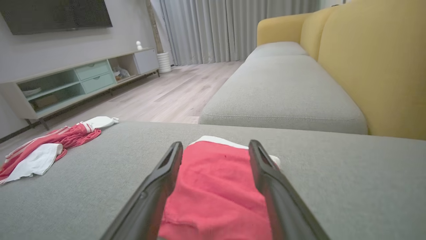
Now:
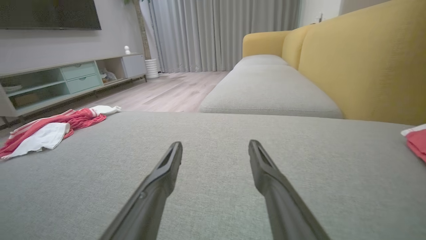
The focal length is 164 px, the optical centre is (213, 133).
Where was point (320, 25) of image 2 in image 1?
[345, 7]
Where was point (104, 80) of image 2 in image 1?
[118, 78]
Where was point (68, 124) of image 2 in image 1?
[60, 144]
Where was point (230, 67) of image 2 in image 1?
[244, 56]
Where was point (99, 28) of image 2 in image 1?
[110, 25]
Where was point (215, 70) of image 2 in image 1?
[228, 61]
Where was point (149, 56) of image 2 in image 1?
[162, 50]
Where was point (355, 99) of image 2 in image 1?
[383, 105]
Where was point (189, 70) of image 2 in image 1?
[201, 61]
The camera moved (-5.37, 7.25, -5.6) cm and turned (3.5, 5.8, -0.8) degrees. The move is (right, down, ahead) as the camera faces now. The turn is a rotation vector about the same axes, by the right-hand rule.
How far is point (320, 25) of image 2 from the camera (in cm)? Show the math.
Match in image 1: (345, 7)
Lens distortion: too large to triangulate
Depth by eye: about 102.8 cm
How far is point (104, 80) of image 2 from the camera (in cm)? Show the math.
Match in image 1: (118, 78)
Lens distortion: small
Without the rotation = (118, 78) rotated by (-3.5, -5.8, 0.8) degrees = (97, 84)
Shift in x = 97 - 104 = -7 px, too small to triangulate
Depth by eye: about 238.4 cm
